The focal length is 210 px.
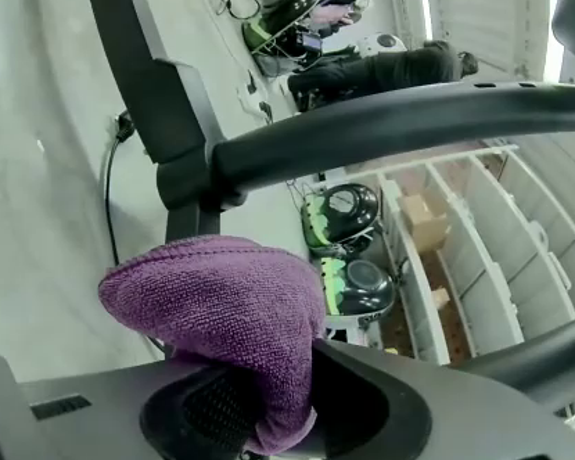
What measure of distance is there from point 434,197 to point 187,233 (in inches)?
54.48

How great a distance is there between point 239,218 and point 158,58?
1.223 feet

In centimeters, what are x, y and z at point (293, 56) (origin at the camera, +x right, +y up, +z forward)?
(2.2, 85.3, 86.5)

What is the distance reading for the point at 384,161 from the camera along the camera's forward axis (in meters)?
2.666

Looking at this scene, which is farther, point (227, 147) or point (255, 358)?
point (227, 147)

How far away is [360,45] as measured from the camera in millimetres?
1518

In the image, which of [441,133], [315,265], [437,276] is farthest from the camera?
[437,276]

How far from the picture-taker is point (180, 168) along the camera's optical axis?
0.167 m

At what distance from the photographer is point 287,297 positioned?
8.5 centimetres

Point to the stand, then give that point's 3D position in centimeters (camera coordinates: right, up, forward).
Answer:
(409, 136), at (8.8, 6.9, 13.3)

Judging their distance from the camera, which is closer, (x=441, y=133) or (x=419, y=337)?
(x=441, y=133)

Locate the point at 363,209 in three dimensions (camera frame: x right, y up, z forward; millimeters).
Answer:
(371, 99, 984)

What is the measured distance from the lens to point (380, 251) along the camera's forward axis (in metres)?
1.278

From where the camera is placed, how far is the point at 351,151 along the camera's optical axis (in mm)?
147

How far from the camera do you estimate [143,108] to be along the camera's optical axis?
0.152 m

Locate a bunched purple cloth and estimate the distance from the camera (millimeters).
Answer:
(222, 302), 74 millimeters

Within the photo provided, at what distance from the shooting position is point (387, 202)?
1501 mm

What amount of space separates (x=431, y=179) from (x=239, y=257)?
6.067ft

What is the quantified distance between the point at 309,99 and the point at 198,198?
2.706 m
